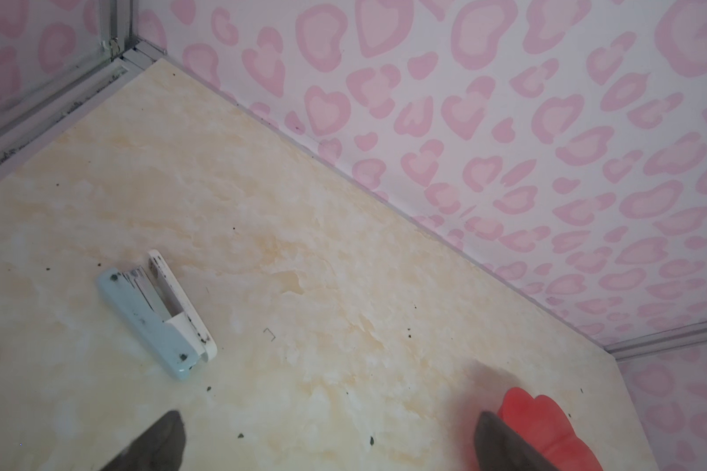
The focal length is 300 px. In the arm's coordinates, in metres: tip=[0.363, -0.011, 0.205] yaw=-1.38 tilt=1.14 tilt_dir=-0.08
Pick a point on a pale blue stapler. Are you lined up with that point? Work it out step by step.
Pale blue stapler: pixel (157, 313)
Going straight down, the gripper lands at: (198, 459)
Gap right in the image: about -0.057 m
Gap up in the image: about 0.093 m
Image right, in the arm's axes = (cos(yaw), sin(yaw)) = (cos(-1.38), sin(-1.38)) = (0.190, -0.982)
Image up, in the arm's axes = (-sin(yaw), cos(yaw)) = (0.982, 0.190)
Move = gap right * image right + gap up * image up = -0.057 * (0.190, -0.982) + 0.093 * (0.982, 0.190) = (0.080, 0.074) m
New position = tip + move = (0.363, -0.011) + (0.080, 0.074) = (0.443, 0.063) m
Length of the move = sqrt(0.080^2 + 0.074^2) = 0.109 m
Lined up (within 0.02 m)? 0.109 >= 0.02, so no
